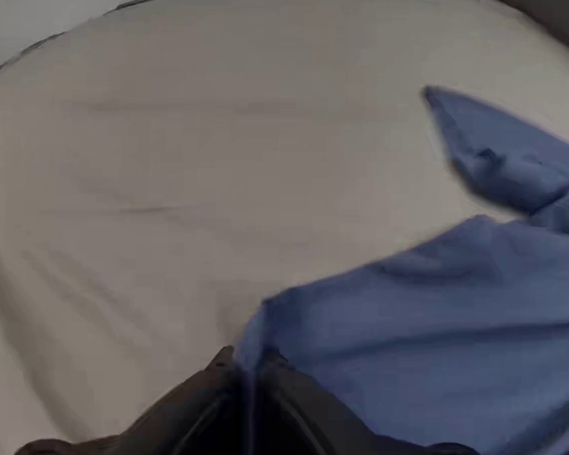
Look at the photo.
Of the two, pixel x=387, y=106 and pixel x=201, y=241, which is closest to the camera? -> Pixel x=201, y=241.
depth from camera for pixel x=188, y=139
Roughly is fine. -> Approximately 8 inches.
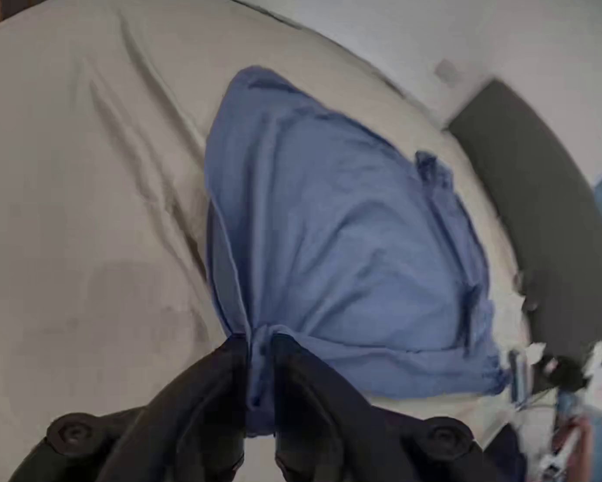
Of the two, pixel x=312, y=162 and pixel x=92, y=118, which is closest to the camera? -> Pixel x=92, y=118.
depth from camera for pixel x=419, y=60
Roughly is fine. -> Approximately 39 inches.
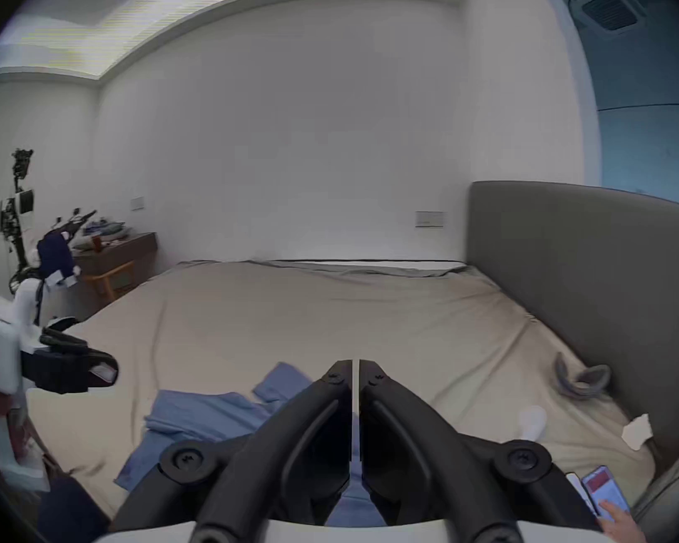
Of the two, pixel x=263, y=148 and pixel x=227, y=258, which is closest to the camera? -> Pixel x=263, y=148.
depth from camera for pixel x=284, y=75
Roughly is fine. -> Approximately 43 inches.
